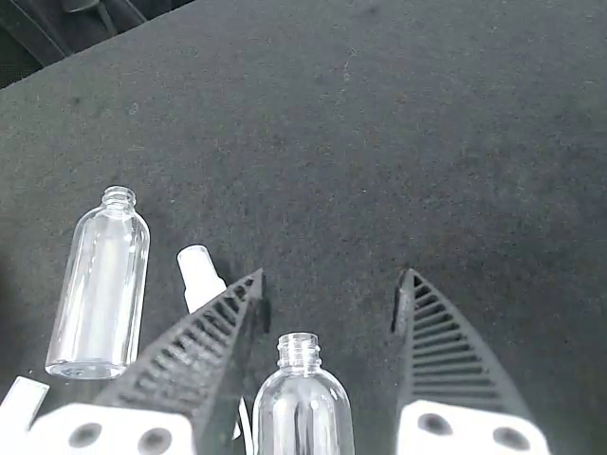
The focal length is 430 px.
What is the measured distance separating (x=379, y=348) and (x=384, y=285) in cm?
3.0

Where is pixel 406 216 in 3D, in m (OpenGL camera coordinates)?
(0.057, 0.004, -0.226)

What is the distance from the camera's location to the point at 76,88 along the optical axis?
0.350 meters

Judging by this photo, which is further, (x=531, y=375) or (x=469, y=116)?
(x=469, y=116)

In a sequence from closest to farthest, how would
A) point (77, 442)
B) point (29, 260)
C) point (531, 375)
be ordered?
point (77, 442)
point (531, 375)
point (29, 260)

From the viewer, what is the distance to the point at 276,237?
24.3 centimetres

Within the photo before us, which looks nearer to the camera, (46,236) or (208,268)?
(208,268)

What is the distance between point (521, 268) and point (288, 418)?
0.125m

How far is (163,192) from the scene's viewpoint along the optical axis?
0.917 feet

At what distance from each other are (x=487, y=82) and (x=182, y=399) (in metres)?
0.237

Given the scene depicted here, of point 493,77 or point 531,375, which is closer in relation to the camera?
point 531,375

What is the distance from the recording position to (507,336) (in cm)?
19.0

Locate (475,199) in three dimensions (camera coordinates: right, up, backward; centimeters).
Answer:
(9.0, 1.2, -21.9)

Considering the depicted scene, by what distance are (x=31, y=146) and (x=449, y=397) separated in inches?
14.03

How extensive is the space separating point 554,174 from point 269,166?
0.154m

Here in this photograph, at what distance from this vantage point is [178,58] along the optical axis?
1.090 ft

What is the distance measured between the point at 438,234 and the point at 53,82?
33.5cm

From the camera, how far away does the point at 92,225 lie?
0.248 metres

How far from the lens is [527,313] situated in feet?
0.626

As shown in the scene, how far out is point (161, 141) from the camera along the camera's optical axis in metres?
0.299

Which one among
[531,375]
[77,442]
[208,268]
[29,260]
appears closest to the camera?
[77,442]

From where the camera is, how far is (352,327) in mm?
210

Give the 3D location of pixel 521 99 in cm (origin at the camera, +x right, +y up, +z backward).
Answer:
(12.2, 6.8, -23.6)
